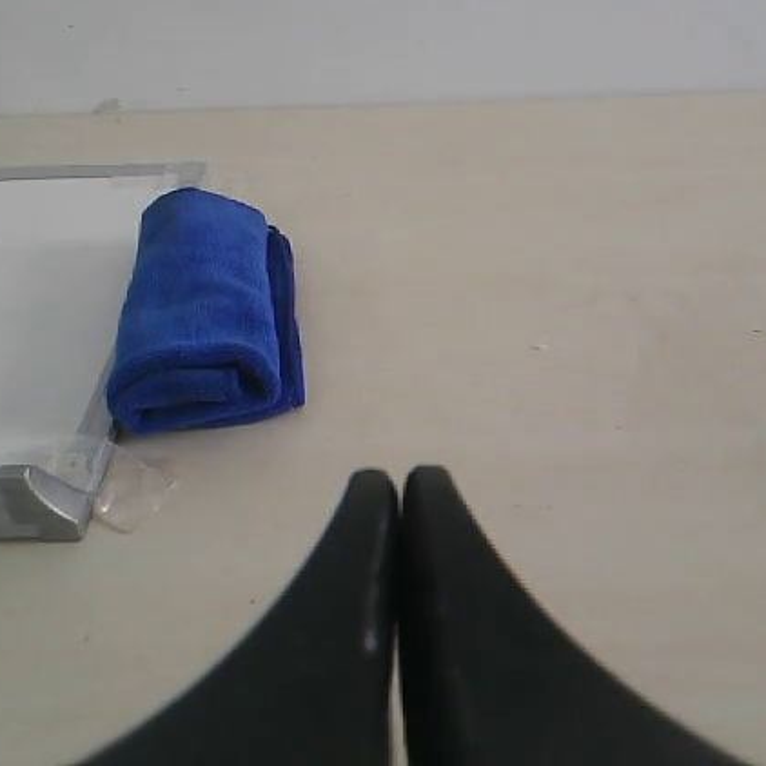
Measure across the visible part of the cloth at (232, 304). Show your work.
True size ≈ 8.2 cm
Opposite edges: (121, 315), (295, 299)
Size in pixels = √((295 − 121)² + (315 − 299)²) = 175 px
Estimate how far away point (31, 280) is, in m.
0.485
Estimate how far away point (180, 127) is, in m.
0.641
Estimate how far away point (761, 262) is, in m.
0.482
